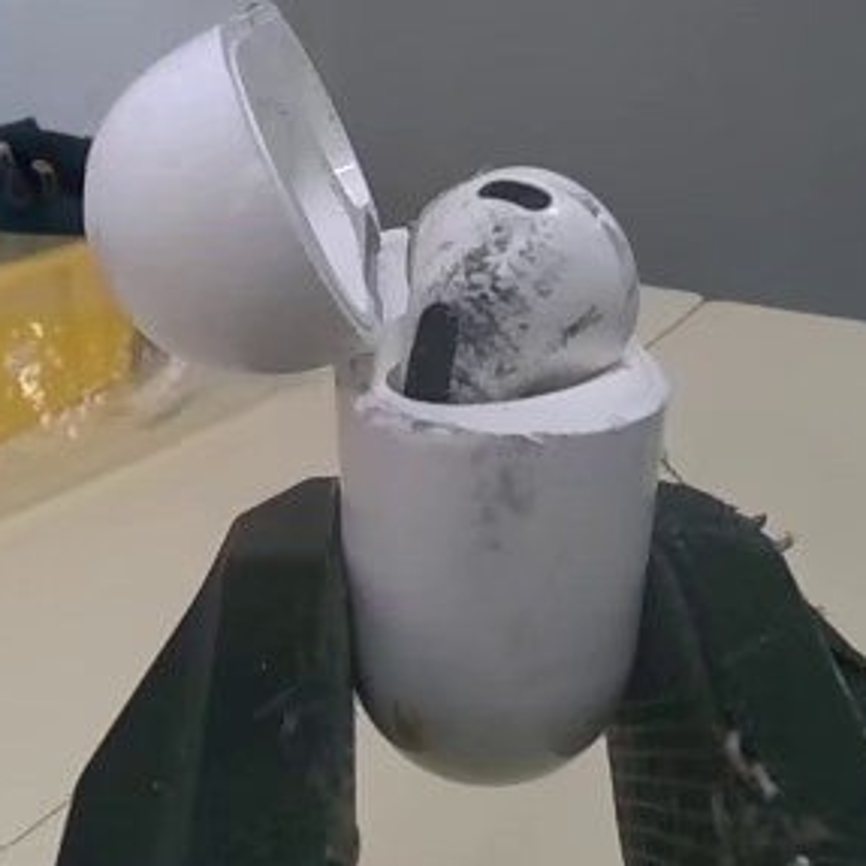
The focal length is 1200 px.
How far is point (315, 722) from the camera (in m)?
0.064
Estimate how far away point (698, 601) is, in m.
0.071
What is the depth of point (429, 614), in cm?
7.2
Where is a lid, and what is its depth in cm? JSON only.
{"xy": [230, 206], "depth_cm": 6.7}
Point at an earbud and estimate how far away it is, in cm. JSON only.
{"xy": [526, 261], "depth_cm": 7.0}
